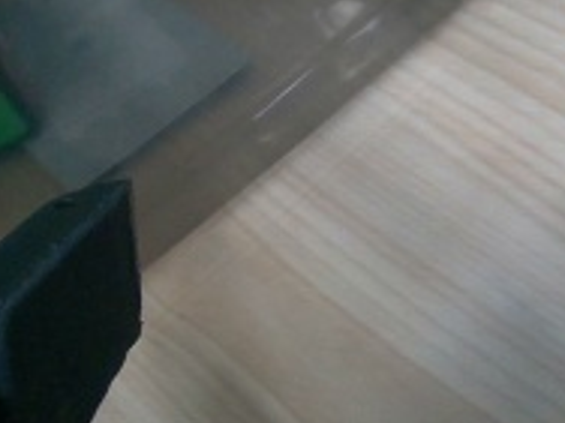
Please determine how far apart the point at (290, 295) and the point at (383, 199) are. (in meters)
0.028 m
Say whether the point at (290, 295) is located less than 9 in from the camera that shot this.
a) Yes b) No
a)
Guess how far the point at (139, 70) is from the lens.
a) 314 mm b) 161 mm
b)
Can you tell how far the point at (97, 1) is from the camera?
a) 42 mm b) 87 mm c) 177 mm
c)
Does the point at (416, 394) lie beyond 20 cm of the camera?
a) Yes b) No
b)
